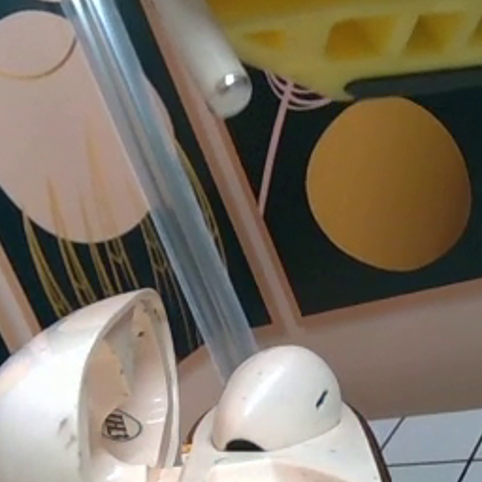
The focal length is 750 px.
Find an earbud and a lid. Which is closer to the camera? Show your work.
Earbud: at (281, 400), depth ≈ 8.3 cm
Lid: at (76, 418), depth ≈ 6.0 cm
Comparison: 6.0 < 8.3
Closer to the camera: lid
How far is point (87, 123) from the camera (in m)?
0.82
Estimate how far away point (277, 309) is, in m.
0.89
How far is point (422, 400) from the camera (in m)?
0.83
